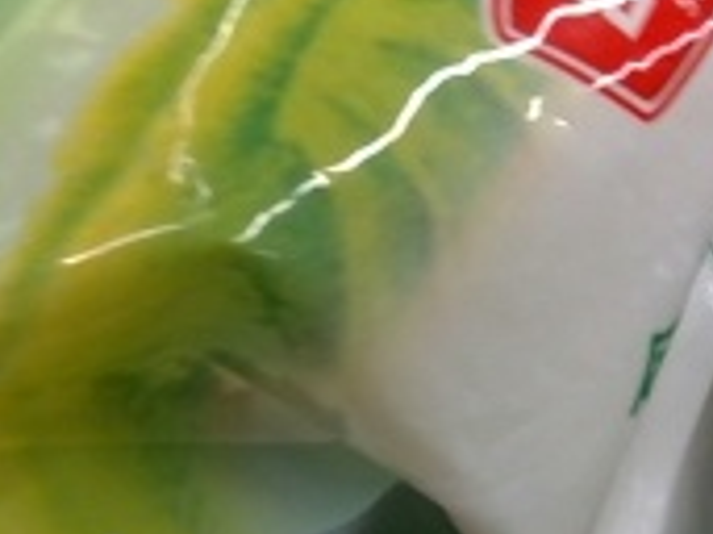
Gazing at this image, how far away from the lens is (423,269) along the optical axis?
64mm

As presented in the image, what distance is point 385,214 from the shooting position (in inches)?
2.49

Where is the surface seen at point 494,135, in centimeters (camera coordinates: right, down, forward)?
(1.0, -0.9, 6.4)

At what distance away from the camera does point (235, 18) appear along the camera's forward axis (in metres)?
0.061

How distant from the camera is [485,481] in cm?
7.0

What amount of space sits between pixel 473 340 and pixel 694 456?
31mm

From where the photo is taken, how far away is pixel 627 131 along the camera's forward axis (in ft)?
0.230

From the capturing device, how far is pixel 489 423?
2.90 inches

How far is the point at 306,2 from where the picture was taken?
6.2 cm

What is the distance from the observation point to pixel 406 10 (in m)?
0.063

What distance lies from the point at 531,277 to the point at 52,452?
0.120ft

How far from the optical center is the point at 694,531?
0.086 m

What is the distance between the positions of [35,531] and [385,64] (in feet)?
0.131

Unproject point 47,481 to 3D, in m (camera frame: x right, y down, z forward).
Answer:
(-0.021, 0.015, 0.064)

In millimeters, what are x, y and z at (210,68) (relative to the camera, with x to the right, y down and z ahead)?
(-10, -13, 61)
